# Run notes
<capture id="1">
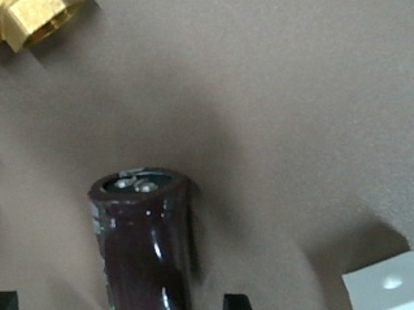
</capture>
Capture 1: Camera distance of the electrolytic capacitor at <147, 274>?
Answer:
143 millimeters
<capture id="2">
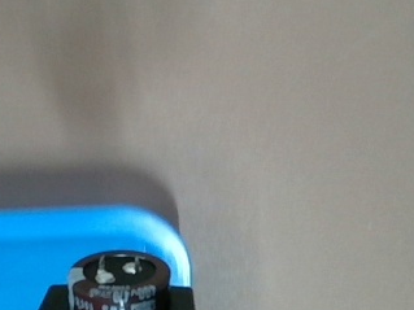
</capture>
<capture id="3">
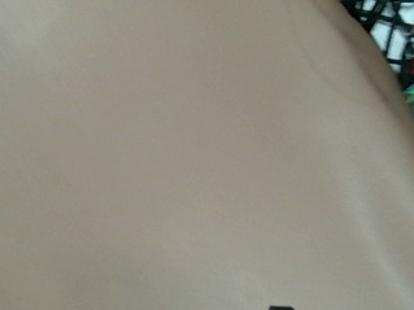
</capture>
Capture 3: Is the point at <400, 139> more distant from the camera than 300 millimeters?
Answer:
yep
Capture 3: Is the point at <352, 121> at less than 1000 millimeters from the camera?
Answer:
yep
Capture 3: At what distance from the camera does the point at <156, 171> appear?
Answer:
461 millimeters
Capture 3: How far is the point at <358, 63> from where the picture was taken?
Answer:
506 millimeters
